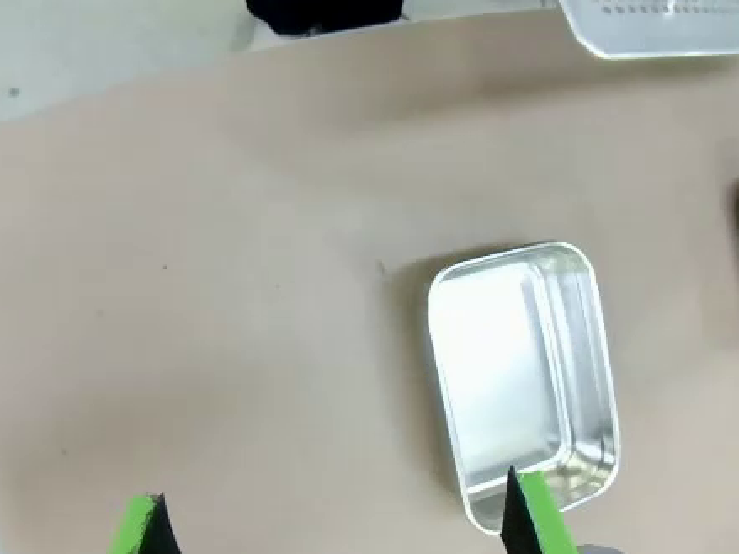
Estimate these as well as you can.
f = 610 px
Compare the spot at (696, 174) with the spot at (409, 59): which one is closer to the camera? Looks like the spot at (409, 59).
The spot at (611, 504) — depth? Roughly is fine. 0.47 meters, roughly.
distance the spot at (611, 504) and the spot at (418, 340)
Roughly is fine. 0.24 meters
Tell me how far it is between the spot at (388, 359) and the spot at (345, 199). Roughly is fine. I get 0.11 meters.
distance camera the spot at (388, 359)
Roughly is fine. It's roughly 0.42 meters from the lens.
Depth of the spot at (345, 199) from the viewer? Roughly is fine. Its depth is about 0.41 meters.
